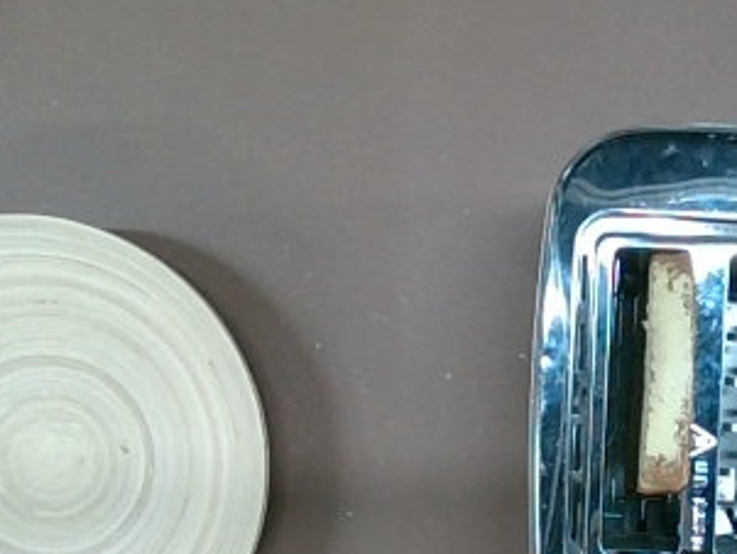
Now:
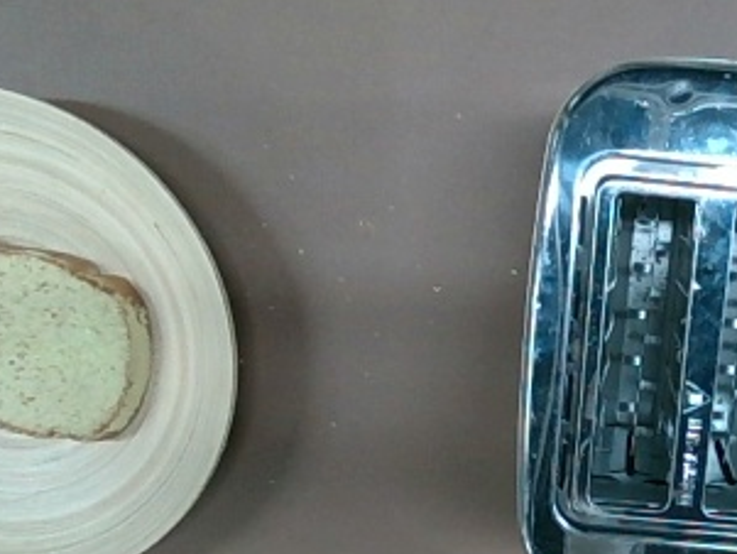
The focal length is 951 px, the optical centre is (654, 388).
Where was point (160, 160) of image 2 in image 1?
[186, 268]
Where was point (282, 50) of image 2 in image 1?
[301, 161]
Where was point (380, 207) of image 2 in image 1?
[394, 301]
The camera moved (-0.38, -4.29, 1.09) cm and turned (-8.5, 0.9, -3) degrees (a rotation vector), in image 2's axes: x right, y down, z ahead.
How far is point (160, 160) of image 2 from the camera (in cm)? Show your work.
Same point in image 1: (186, 268)
Lens distortion: small
With the camera's turn undone = (186, 268) rotated by (8.5, -0.9, 3) degrees = (163, 93)
Shift in y = 93 - 160 = -67 px
Pixels from centre = 93 - 388 = -295 px
Depth = (focal length · move down - pixels from centre · move ahead) / shift = (951 · (-4.29) - (-295) · 1.09) / (-67) = (-4079.79 - (-321.55)) / (-67) = -3758.24 / (-67) = 56.1 cm
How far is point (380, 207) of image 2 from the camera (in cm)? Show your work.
Same point in image 1: (394, 301)
Lens distortion: small
With the camera's turn undone = (394, 301) rotated by (8.5, -0.9, 3) degrees = (380, 141)
Shift in y = 141 - 207 = -66 px
Pixels from centre = 141 - 388 = -247 px
Depth = (focal length · move down - pixels from centre · move ahead) / shift = (951 · (-4.29) - (-247) · 1.09) / (-66) = (-4079.79 - (-269.23)) / (-66) = -3810.56 / (-66) = 57.7 cm
